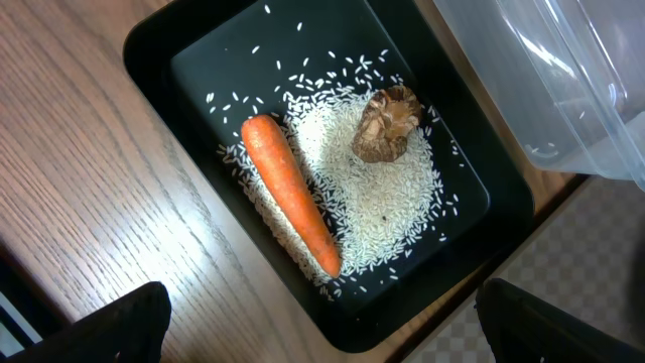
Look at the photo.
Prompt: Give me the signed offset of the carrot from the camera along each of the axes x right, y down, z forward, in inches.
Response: (-1.6, -1.1, 8.9)

